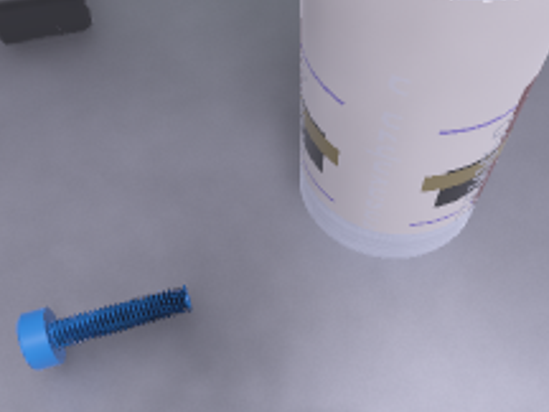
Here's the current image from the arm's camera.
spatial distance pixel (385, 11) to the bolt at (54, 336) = 0.114 metres
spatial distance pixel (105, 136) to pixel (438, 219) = 0.110 metres
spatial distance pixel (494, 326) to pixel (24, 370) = 0.129 metres
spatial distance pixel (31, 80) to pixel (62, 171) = 0.040 metres
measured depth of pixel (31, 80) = 0.223 metres
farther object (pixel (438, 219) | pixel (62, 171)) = pixel (62, 171)
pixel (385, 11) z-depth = 0.111 metres
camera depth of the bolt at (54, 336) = 0.164 metres
